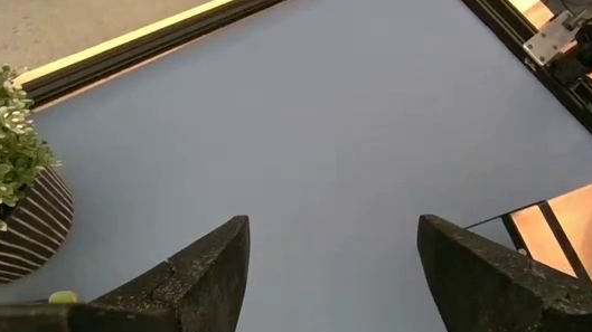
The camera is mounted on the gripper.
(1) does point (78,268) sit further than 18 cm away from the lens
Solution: Yep
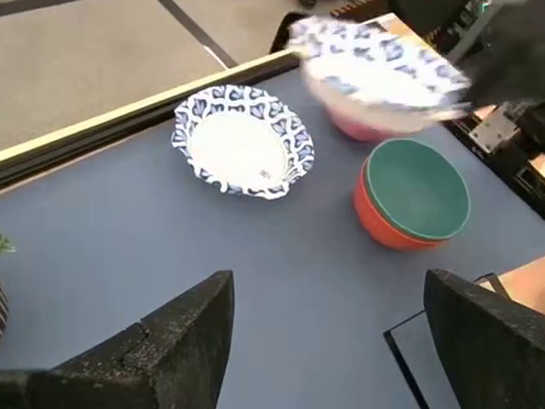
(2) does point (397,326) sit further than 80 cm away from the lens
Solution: Nope
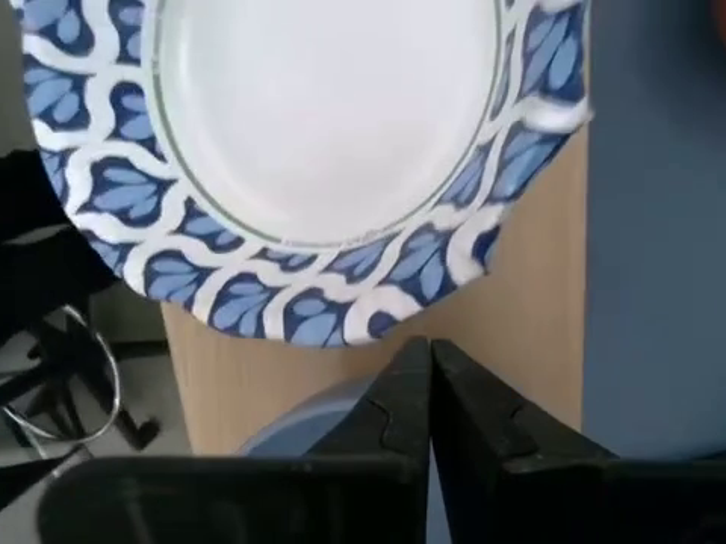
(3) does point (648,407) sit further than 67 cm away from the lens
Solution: Nope
